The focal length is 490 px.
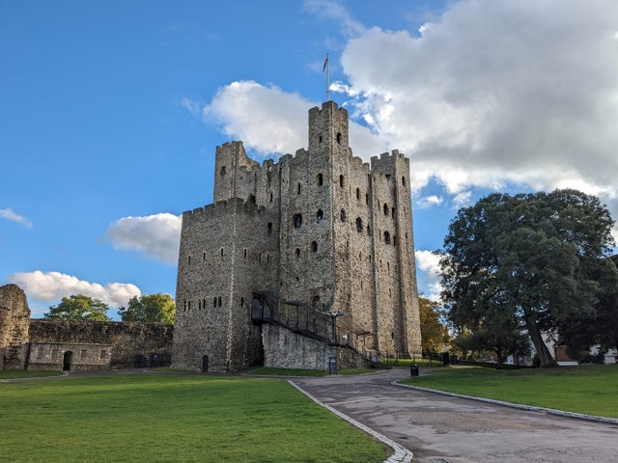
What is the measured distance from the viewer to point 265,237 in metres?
42.8

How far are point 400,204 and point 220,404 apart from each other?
37.9 metres

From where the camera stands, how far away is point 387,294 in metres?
45.6

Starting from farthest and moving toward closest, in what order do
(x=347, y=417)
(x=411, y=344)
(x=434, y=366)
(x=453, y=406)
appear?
(x=411, y=344) → (x=434, y=366) → (x=453, y=406) → (x=347, y=417)

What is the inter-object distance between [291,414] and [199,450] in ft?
16.1

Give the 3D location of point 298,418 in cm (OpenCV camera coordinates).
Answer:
(-25, 452, 1178)

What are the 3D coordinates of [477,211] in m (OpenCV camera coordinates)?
(12.02, -1.41, 34.75)

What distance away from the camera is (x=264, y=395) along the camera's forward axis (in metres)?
17.6

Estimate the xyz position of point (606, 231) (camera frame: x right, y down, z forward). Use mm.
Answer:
(20118, 33, 32906)

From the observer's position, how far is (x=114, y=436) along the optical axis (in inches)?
368

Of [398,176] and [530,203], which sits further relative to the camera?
[398,176]

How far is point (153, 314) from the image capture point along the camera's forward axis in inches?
2643

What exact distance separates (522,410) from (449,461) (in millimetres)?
7889

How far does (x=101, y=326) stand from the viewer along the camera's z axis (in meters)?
43.5

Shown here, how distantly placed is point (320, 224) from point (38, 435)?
33.0 meters

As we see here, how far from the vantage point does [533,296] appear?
91.9 feet

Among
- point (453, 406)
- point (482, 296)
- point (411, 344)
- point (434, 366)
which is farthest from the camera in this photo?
point (411, 344)

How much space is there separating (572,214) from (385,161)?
22984mm

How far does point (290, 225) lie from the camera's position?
4338cm

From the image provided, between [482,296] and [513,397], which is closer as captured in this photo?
[513,397]

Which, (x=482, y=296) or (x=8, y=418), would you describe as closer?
(x=8, y=418)

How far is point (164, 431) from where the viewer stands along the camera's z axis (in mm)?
9852

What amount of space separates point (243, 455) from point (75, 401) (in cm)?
1125
